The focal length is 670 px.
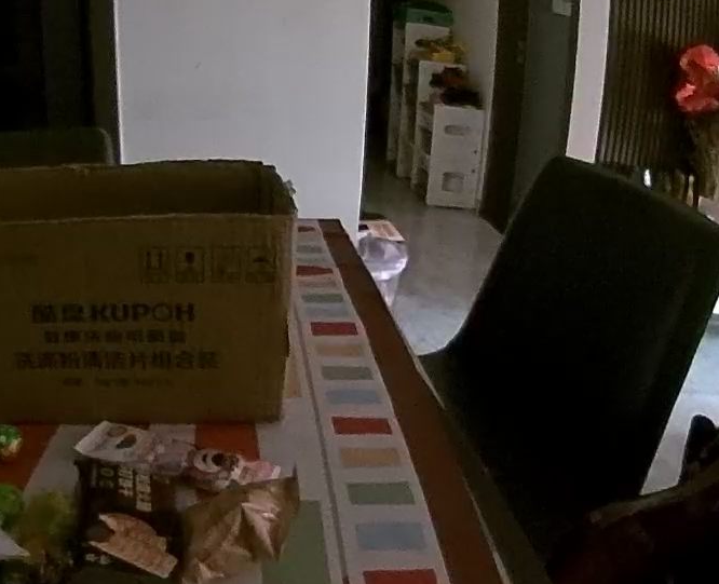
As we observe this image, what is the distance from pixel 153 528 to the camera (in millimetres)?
312

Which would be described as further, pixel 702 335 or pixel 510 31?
pixel 510 31

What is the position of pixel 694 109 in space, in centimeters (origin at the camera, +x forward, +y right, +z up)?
(240.9, 139.9, 76.7)

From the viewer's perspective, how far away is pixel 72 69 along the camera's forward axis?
1560mm

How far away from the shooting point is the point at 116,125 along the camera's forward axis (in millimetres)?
1507

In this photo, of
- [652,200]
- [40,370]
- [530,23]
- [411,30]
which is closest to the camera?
[40,370]

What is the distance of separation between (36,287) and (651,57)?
267.8cm

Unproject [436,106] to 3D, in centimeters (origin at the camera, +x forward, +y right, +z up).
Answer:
(366.8, 47.1, 104.2)

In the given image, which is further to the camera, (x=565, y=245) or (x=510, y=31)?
(x=510, y=31)

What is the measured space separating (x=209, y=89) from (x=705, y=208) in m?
2.062

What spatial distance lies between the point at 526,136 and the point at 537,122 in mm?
158

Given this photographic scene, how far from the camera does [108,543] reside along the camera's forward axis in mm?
282

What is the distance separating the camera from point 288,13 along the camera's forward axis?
149.6 cm

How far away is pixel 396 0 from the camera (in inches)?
180.34

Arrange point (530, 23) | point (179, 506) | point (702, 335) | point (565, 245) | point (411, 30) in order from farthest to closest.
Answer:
point (411, 30)
point (530, 23)
point (565, 245)
point (702, 335)
point (179, 506)

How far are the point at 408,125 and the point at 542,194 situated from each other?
3290 millimetres

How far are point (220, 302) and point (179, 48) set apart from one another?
4.140ft

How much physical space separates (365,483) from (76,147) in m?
0.755

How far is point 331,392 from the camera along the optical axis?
0.502 meters

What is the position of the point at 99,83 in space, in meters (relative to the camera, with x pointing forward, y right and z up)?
(1.460, -0.587, 0.518)

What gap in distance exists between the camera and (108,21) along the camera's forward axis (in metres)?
1.406

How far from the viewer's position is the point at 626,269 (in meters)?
0.780
